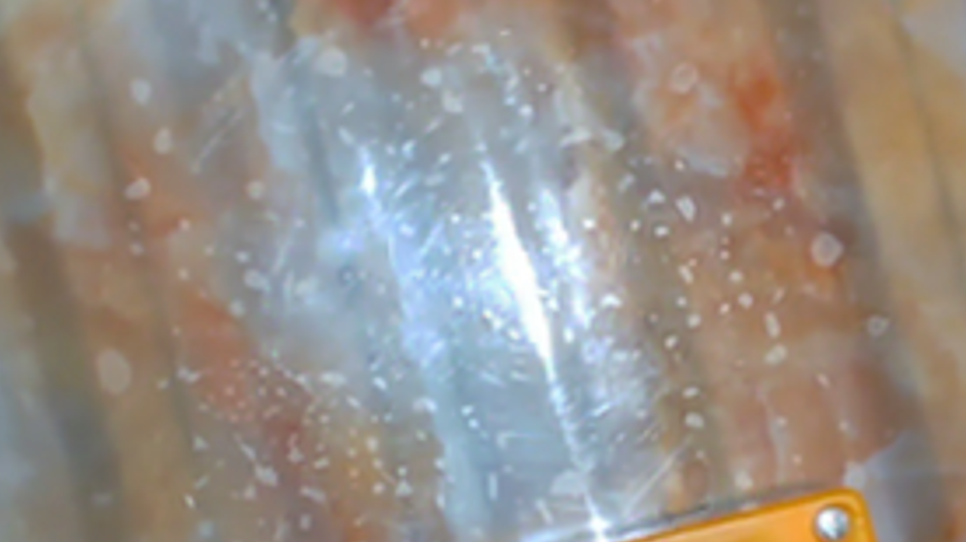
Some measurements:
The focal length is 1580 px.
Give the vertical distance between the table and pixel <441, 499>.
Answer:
Its height is 0 millimetres.
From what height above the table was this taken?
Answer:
It's 363 millimetres up.
